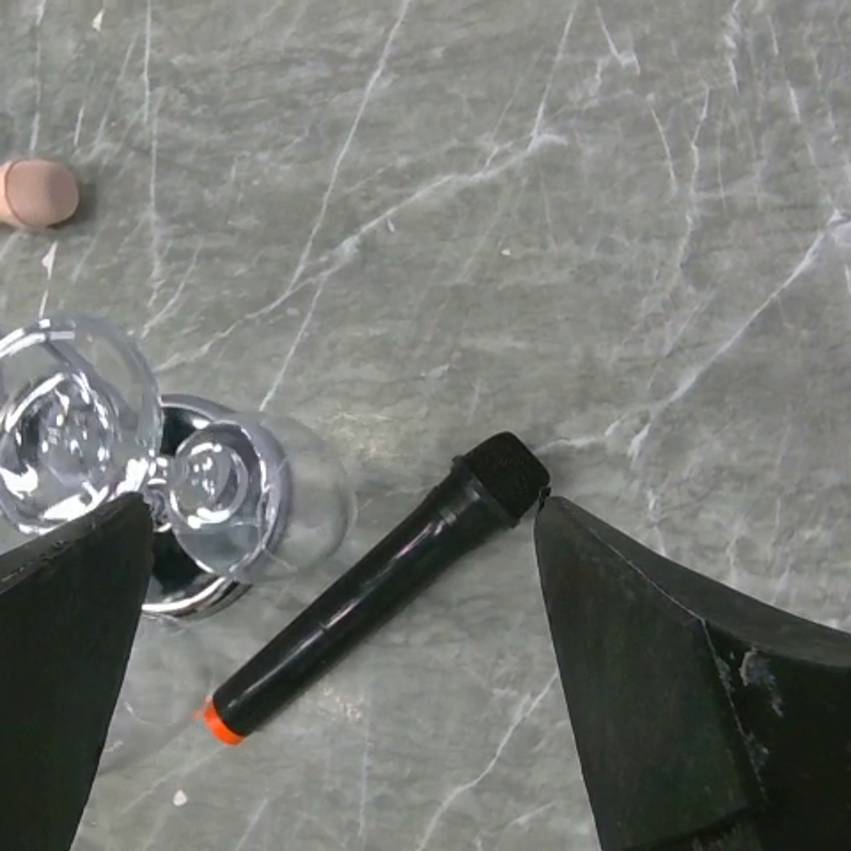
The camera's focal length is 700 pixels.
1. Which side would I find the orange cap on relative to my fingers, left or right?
Left
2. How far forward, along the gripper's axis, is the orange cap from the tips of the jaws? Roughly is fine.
4 cm
